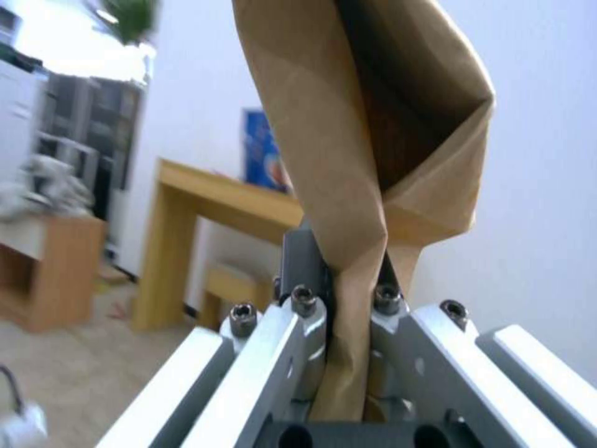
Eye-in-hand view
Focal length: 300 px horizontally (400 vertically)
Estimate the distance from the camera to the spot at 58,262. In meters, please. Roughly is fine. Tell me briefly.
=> Approximately 1.5 m.
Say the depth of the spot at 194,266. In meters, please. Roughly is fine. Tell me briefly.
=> The spot at 194,266 sits about 2.1 m away.
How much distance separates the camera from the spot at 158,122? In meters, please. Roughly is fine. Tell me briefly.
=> About 2.4 m.
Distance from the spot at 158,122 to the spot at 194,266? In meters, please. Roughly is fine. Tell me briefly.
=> Just about 1.0 m.
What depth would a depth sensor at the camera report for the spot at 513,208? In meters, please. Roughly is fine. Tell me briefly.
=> It's roughly 1.4 m from the lens.
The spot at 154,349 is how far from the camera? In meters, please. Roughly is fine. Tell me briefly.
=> Looks like 1.6 m.
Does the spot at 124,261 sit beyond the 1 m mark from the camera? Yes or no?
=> Yes
